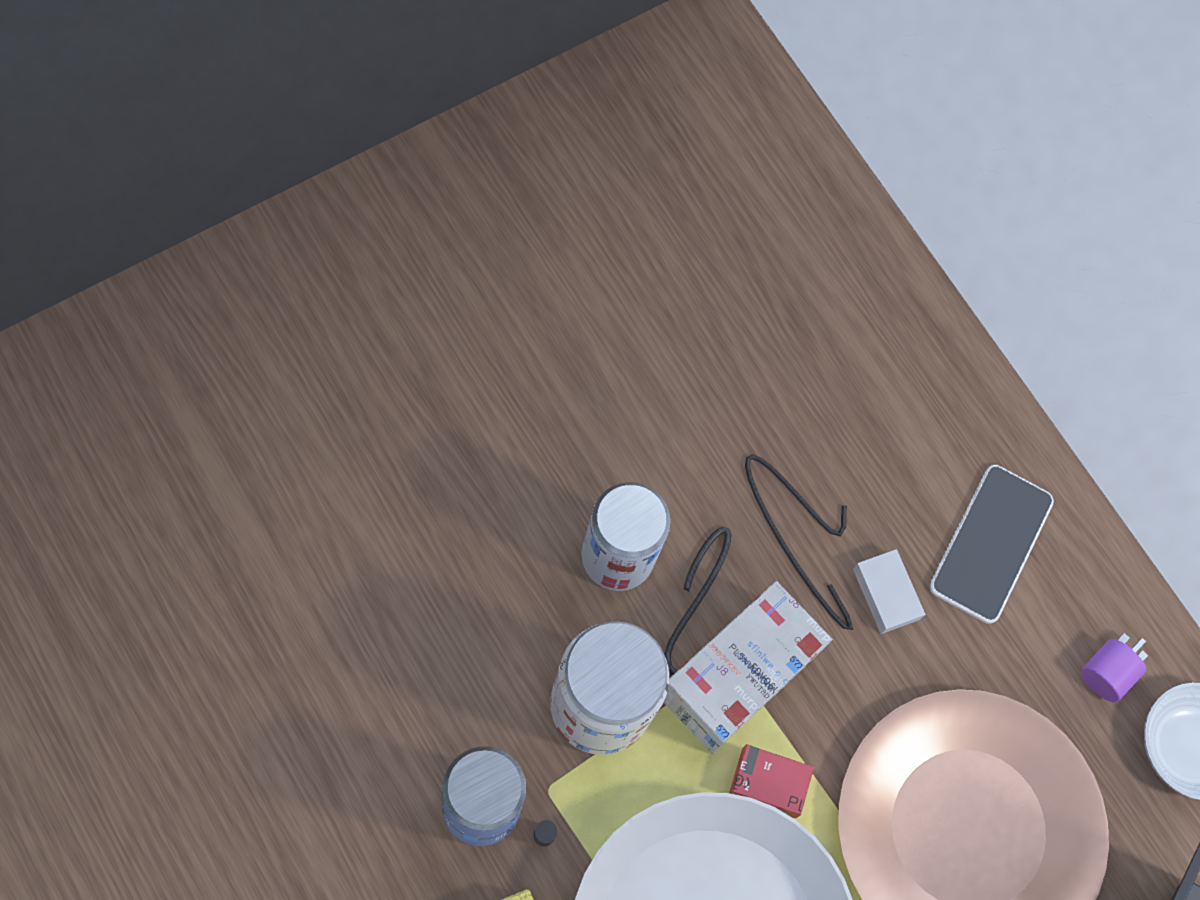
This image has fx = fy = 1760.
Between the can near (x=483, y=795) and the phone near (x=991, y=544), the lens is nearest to the can.
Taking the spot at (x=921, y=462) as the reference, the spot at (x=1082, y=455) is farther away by 0.68 m.
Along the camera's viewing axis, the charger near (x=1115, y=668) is 1.56 m out.
